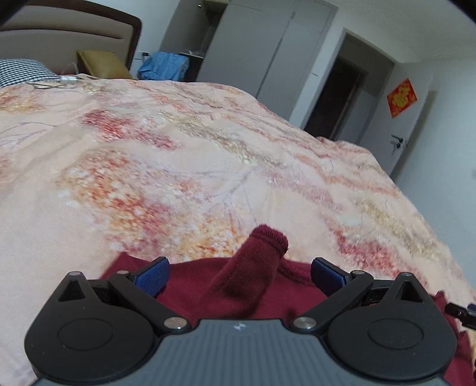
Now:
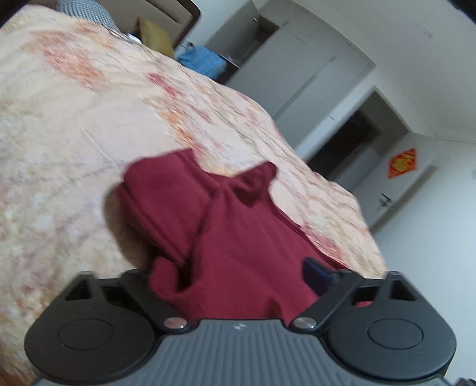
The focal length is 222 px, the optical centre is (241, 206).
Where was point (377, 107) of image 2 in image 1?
[355, 48]
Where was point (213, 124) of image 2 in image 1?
[177, 147]
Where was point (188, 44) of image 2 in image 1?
[142, 54]
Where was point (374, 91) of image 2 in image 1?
[346, 34]
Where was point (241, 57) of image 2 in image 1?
[201, 47]
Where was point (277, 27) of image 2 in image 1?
[225, 5]
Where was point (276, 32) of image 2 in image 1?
[226, 9]
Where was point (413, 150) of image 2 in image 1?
[407, 81]
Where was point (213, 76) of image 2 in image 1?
[180, 76]
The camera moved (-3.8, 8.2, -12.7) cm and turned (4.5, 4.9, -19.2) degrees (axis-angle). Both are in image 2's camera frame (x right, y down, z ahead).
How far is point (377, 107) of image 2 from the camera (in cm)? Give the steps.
Same point in image 1: (355, 48)
Lens distortion: too large to triangulate
Estimated depth ≈ 279.7 cm
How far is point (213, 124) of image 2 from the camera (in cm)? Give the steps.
Same point in image 1: (177, 147)
Lens distortion: too large to triangulate
Estimated depth ≈ 47.8 cm
